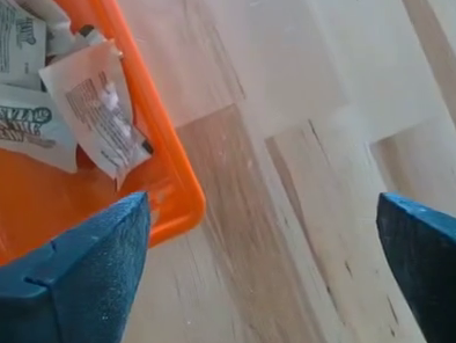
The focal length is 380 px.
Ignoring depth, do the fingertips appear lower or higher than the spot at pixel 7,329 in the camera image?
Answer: higher
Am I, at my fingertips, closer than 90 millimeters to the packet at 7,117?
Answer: nope
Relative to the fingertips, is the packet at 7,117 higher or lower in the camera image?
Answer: higher
